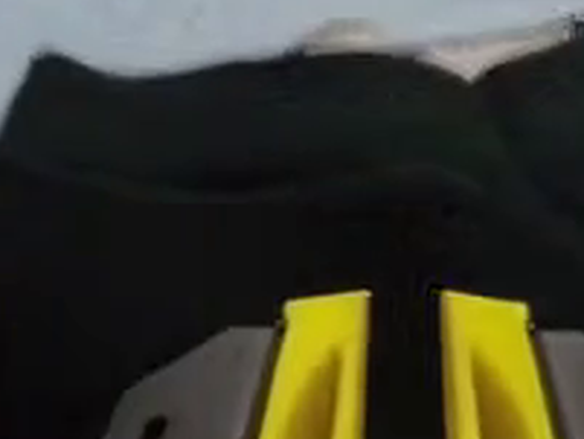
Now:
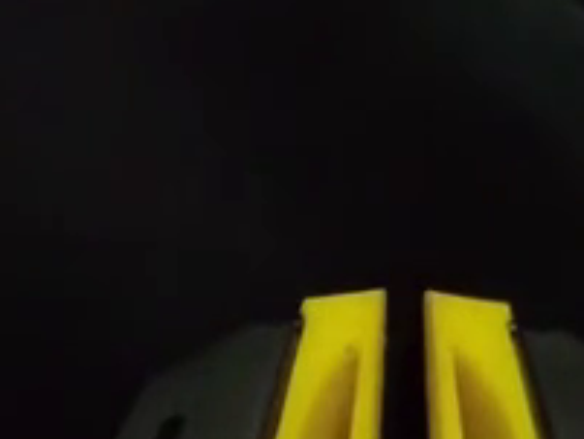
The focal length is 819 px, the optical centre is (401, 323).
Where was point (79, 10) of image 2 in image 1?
[202, 242]
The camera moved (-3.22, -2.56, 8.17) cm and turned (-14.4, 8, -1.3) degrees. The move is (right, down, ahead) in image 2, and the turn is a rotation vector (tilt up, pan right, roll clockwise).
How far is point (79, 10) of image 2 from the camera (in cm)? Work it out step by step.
In image 1: (202, 242)
Lens distortion: too large to triangulate
Estimated depth ≈ 18.8 cm
